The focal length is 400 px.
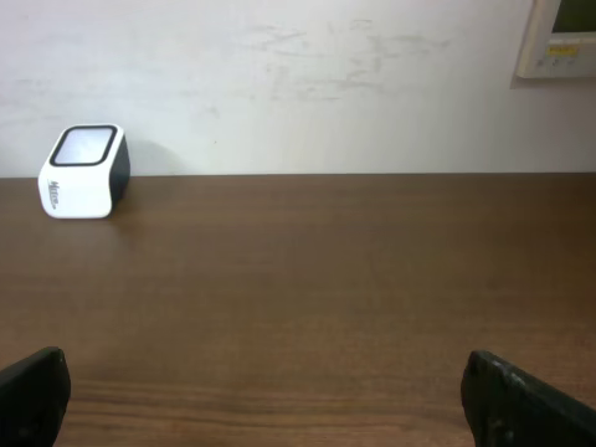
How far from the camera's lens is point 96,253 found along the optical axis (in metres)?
0.428

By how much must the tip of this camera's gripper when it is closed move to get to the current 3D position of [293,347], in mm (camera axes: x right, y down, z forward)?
(4, 65, 230)

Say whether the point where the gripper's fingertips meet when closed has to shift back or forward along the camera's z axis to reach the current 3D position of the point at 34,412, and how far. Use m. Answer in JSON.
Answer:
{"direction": "back", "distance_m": 0.017}

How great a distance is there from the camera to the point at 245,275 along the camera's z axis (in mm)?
405

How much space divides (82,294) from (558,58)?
0.651m

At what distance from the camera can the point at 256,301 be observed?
37.1 centimetres

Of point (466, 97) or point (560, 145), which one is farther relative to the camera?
point (560, 145)

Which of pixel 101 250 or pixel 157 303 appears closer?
pixel 157 303

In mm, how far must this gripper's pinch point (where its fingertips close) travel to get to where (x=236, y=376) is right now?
220

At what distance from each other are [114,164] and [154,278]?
19.3 centimetres

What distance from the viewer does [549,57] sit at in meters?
0.561

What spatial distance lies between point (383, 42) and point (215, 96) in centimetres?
23.9

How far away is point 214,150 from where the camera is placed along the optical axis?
0.606 metres

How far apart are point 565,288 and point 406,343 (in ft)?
0.608

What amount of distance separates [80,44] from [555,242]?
64.5 centimetres

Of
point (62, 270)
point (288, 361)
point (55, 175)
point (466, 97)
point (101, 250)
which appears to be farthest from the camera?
point (466, 97)

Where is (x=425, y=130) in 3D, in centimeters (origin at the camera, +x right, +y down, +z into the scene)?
(18.6, -13.6, 61.0)

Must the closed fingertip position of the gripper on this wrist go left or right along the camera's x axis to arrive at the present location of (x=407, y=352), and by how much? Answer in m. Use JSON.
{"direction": "right", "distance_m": 0.094}

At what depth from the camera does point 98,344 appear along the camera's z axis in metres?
0.316

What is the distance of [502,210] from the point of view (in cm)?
54.2

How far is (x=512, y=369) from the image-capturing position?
0.276ft

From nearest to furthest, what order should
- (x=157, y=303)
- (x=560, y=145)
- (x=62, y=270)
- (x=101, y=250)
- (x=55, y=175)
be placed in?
(x=157, y=303) → (x=62, y=270) → (x=101, y=250) → (x=55, y=175) → (x=560, y=145)

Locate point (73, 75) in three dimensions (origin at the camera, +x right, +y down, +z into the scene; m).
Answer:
(-0.316, -0.210, 0.539)

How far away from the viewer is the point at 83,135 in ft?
1.707

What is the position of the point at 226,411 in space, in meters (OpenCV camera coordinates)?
(-0.049, 0.128, 0.270)

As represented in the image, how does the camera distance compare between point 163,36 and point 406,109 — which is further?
point 406,109

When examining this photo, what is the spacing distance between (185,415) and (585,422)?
0.254m
